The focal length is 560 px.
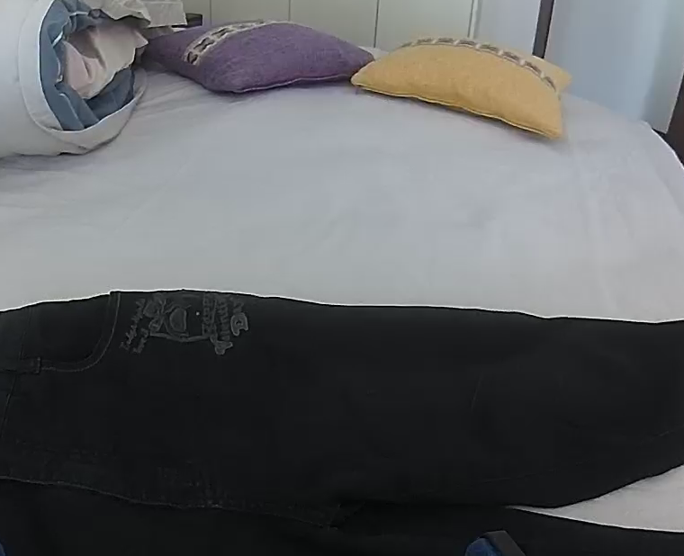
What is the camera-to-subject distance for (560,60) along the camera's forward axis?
3580 mm

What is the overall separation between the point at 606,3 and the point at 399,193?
3576 millimetres

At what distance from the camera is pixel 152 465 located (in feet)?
1.147

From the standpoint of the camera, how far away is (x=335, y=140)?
95.6 centimetres

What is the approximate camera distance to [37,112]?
66.7cm

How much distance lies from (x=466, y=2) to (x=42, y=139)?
2.699 metres

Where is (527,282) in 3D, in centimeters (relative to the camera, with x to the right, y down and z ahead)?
(23.1, -0.1, 66.5)

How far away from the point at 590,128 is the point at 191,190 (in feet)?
3.638

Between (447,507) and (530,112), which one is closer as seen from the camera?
(447,507)

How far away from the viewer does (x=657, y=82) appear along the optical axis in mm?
3504

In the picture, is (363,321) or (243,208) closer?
(363,321)

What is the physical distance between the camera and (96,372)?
40.6cm

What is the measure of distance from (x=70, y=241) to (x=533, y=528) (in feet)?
1.915

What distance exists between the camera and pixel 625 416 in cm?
45.2

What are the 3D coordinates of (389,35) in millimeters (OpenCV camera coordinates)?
(307, -1373, 2927)

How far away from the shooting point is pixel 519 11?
9.963ft

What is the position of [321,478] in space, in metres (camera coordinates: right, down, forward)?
(-0.012, 0.138, 0.369)

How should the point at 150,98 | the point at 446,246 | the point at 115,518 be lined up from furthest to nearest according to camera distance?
the point at 150,98 → the point at 446,246 → the point at 115,518

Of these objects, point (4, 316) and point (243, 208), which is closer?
point (4, 316)

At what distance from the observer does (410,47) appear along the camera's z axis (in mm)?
1299

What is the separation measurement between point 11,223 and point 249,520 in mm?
547

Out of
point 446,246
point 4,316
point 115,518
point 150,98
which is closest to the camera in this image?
point 115,518

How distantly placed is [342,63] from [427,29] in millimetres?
1933
